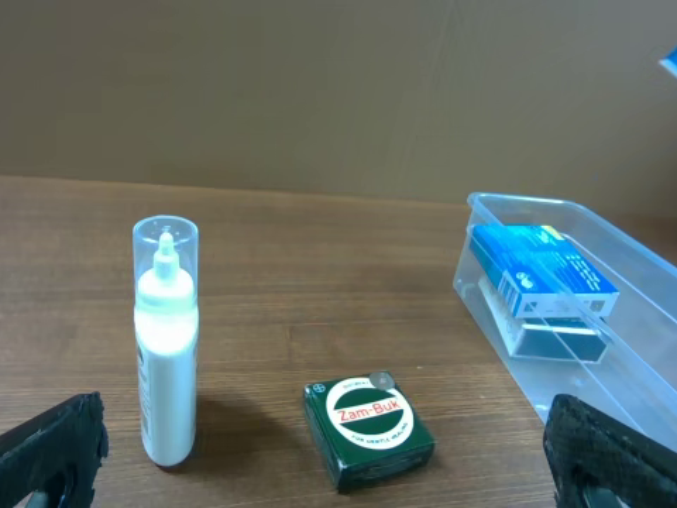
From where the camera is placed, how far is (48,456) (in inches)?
2.98

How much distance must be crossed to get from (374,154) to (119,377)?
434 mm

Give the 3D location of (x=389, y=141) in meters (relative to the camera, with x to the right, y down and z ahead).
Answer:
(0.069, -0.151, 0.620)

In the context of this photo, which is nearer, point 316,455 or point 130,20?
point 316,455

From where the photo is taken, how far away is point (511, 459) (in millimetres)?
304

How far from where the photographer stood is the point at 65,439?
0.264 feet

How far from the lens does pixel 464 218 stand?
0.65 m

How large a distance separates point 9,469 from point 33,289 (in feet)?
1.19

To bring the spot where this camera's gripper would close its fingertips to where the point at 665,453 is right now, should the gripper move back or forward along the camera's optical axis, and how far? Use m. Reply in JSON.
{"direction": "back", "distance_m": 0.026}

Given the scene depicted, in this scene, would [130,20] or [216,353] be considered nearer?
[216,353]

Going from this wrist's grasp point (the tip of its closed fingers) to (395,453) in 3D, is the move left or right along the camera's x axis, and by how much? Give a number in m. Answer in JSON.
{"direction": "right", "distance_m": 0.036}

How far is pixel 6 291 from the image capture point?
1.186ft

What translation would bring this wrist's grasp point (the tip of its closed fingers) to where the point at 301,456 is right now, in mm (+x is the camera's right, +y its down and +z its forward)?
(-20, 90, 184)

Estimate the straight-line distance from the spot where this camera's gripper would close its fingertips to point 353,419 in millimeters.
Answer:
196

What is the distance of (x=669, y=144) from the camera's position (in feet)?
2.34

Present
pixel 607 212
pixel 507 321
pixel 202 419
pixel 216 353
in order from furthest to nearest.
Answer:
1. pixel 607 212
2. pixel 507 321
3. pixel 216 353
4. pixel 202 419

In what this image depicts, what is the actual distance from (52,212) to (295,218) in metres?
0.27

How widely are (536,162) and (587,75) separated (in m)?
0.13

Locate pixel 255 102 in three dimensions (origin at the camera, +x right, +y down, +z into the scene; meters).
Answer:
(-0.101, -0.185, 0.558)

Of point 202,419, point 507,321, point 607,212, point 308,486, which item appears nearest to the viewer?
point 308,486

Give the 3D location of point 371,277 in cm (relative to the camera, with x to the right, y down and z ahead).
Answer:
(3.4, 2.4, 47.1)

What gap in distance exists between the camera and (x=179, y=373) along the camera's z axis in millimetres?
221

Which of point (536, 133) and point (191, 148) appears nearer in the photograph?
point (191, 148)

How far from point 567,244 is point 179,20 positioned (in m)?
0.47

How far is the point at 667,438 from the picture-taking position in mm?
255

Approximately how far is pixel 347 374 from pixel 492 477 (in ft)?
0.39

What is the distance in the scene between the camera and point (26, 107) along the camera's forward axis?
1.662 ft
